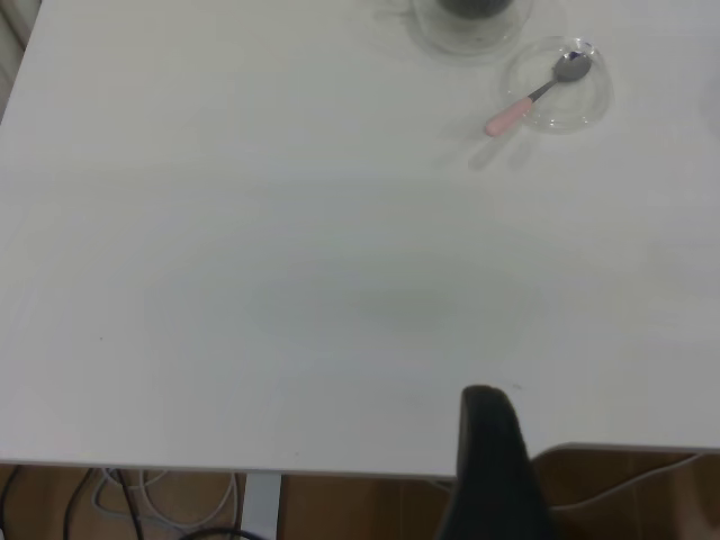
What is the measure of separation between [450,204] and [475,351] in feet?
0.395

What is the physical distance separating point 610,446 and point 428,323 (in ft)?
0.475

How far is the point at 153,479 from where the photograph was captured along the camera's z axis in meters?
1.204

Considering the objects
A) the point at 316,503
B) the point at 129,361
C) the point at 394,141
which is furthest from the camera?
the point at 316,503

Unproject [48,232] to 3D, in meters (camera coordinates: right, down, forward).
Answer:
(-0.238, -0.034, 0.520)

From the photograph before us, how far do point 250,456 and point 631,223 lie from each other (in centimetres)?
32.7

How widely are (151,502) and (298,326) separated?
84.5cm

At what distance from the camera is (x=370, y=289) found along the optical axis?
0.501m

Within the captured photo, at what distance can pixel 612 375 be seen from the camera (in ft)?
1.560

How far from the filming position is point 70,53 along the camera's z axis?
0.594 m

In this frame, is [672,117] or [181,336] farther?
[672,117]

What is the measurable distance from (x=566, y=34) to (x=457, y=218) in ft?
0.696

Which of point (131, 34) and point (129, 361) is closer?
point (129, 361)

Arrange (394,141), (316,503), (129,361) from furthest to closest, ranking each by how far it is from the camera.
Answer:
(316,503) → (394,141) → (129,361)

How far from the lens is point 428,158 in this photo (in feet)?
1.804

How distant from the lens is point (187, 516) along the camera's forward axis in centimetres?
117.7

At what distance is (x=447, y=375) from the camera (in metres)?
0.474

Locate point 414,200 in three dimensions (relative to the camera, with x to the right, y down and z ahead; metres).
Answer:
(0.036, -0.060, 0.533)

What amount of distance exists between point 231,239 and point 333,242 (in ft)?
0.252

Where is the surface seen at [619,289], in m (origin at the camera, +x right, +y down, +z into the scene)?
(0.182, 0.008, 0.502)

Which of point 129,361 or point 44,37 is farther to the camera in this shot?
point 44,37

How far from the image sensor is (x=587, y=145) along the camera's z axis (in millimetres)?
555

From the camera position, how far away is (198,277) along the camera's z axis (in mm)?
504
